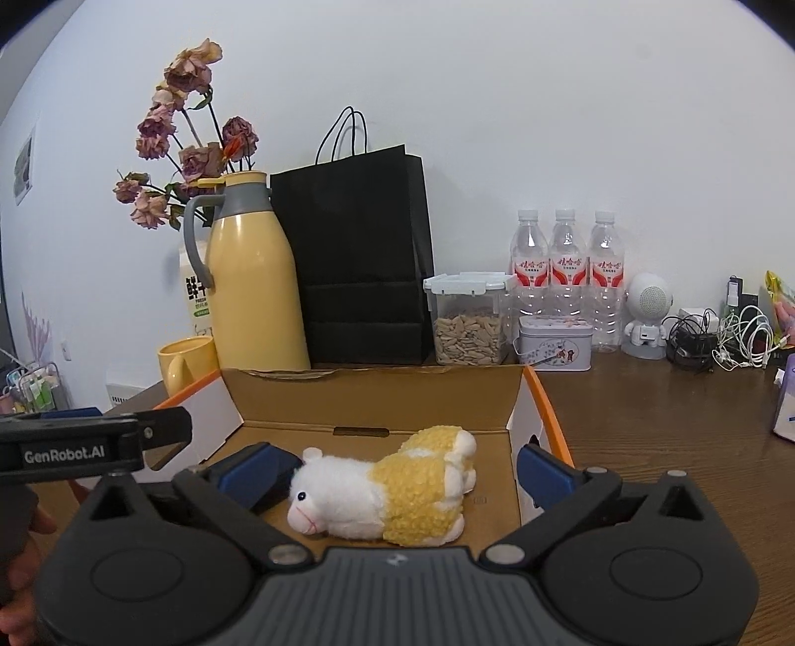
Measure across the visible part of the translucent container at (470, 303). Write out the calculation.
Real size ≈ 11.1 cm
Edge pixels: (432, 317), (510, 319)
Size in the image = √((510 - 432)² + (319 - 317)²) = 78 px
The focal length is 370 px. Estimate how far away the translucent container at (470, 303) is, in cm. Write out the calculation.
Distance = focal length × real size / size in the image = 370 × 11.1 / 78 = 52.7 cm
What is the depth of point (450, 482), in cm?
20.4
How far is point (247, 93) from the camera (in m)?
0.59
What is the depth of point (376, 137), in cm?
56.8
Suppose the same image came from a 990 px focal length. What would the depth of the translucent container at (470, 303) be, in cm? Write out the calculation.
Distance = focal length × real size / size in the image = 990 × 11.1 / 78 = 140.9 cm
